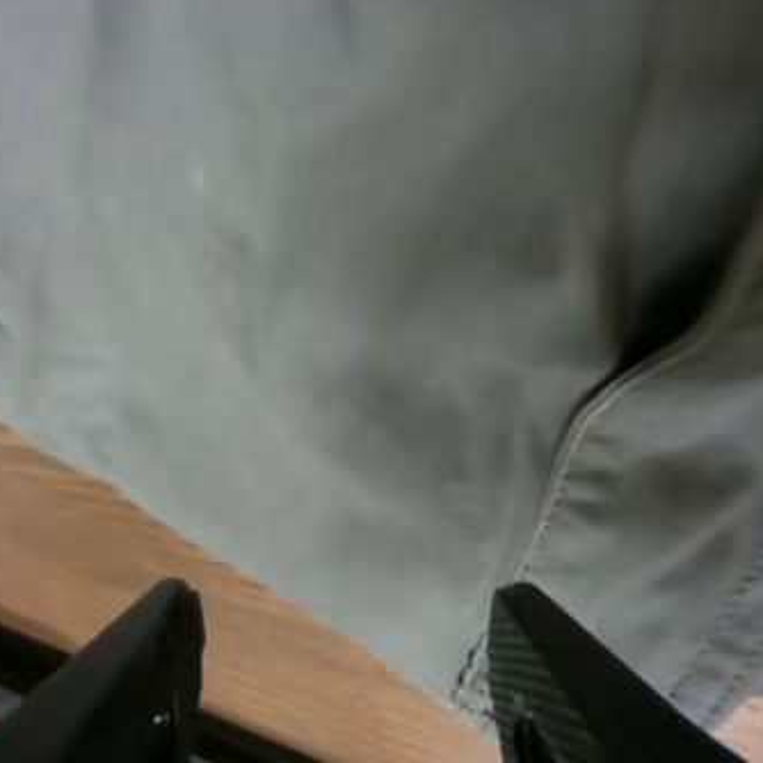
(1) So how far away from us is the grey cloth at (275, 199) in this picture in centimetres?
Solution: Approximately 15.0 cm.
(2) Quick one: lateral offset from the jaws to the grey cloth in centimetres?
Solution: Roughly 1.4 cm left.
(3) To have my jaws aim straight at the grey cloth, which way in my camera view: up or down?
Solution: Up, toward the grey cloth.
